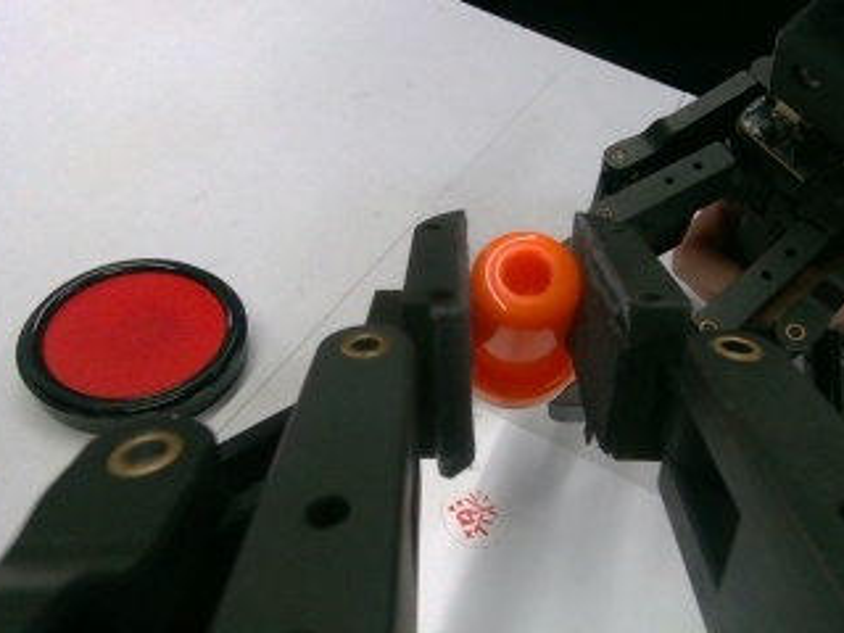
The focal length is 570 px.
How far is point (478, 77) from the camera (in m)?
0.398
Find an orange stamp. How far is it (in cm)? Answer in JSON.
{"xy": [526, 317], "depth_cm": 9.8}
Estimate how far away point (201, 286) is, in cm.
21.0
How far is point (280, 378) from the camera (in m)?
0.206
